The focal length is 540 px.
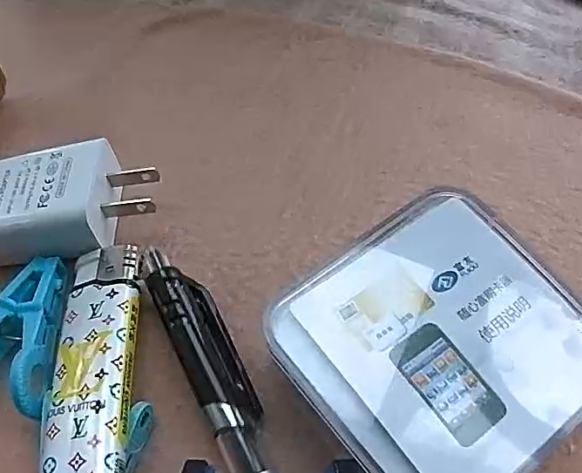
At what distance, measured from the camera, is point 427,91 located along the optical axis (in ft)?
0.667

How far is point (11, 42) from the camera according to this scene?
0.838 feet

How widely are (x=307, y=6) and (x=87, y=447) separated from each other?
21.7 centimetres

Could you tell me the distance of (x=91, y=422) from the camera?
115 mm

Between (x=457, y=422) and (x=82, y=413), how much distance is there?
0.088 m

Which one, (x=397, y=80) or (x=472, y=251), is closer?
(x=472, y=251)

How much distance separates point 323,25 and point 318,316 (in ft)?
0.515

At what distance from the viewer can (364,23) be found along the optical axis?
236 millimetres

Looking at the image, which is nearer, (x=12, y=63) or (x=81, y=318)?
(x=81, y=318)

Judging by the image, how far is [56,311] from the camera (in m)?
0.149

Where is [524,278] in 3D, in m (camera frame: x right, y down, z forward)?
(0.059, 0.009, 0.127)

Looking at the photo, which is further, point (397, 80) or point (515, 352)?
point (397, 80)

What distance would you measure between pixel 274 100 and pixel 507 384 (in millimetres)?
137

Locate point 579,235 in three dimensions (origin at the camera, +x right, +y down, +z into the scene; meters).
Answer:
(0.097, -0.004, 0.163)

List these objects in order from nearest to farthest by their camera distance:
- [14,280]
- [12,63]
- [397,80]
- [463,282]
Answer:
[463,282], [14,280], [397,80], [12,63]

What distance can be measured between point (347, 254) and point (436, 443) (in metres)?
0.051

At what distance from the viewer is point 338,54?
0.219 meters

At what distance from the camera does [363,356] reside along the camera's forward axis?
11.8cm

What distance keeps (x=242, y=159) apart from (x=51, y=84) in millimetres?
109

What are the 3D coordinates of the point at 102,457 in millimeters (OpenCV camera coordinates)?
(-43, 49, 108)

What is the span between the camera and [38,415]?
12.8 centimetres

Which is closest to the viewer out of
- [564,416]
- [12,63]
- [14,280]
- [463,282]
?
[564,416]

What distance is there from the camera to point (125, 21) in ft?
0.816
